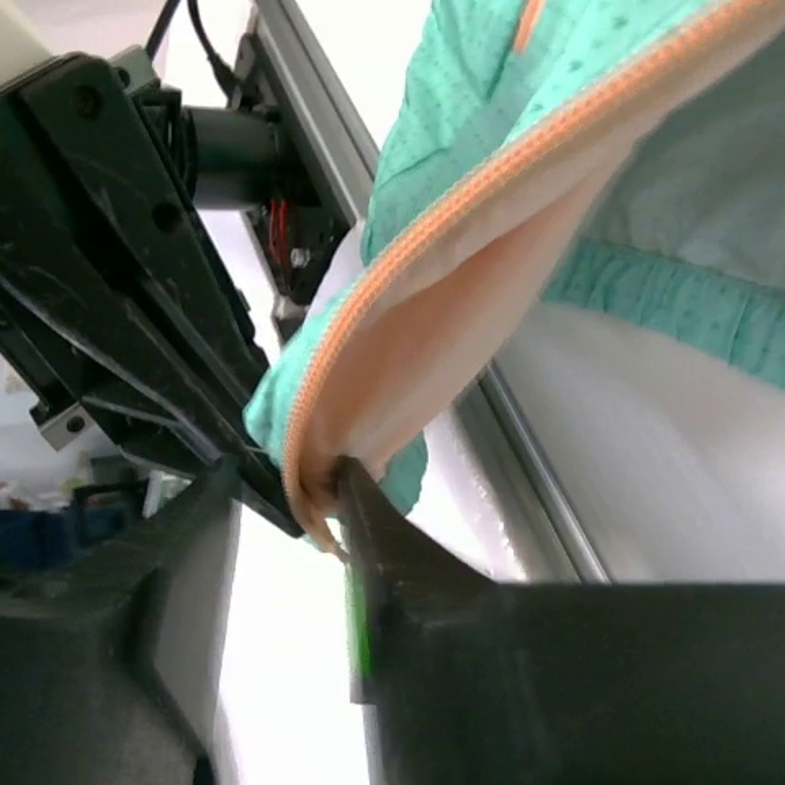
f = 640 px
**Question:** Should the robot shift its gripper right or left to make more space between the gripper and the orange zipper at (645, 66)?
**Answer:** left

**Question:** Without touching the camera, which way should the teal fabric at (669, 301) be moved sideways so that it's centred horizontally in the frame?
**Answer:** left

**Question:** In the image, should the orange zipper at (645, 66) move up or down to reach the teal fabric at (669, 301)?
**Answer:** down

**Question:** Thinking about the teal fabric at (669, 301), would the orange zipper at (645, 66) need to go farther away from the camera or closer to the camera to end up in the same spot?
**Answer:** farther

